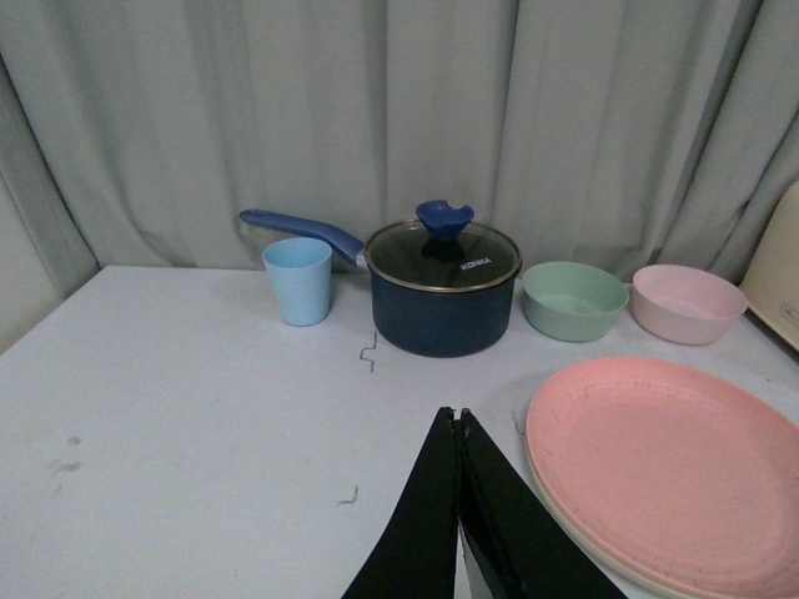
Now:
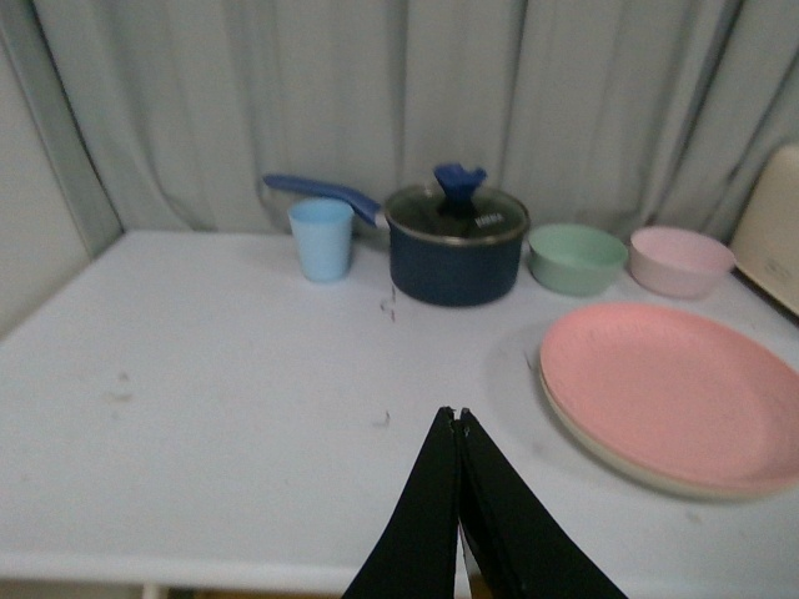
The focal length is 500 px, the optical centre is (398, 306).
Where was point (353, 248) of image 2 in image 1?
[335, 288]
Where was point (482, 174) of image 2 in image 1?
[469, 212]
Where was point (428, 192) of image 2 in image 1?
[413, 231]
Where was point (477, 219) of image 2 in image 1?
[463, 264]
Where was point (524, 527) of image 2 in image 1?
on the gripper
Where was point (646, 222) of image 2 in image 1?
[650, 258]
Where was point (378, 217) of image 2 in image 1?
[360, 258]
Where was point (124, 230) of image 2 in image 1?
[99, 265]
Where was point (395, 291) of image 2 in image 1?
[377, 337]
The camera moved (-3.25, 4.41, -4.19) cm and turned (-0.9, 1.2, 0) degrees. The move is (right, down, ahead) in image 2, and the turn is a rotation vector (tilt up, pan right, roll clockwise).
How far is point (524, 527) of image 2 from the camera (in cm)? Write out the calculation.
Match in image 1: it moves with the camera, so can't triangulate
Depth ~ 6.8 cm
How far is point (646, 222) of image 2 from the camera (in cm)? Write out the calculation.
Match in image 1: (650, 258)
Lens distortion: small
With the camera's turn undone = (650, 258) rotated by (0.9, -1.2, 0) degrees = (637, 251)
Shift in y = 251 - 222 = 29 px
Pixels from centre = 251 - 306 = -55 px
Depth = (focal length * move down - pixels from centre * move ahead) / shift = (500 * 4.41 - (-55) * (-4.19)) / 29 = (2205 - 230.45) / 29 = 1974.55 / 29 = 68.1 cm
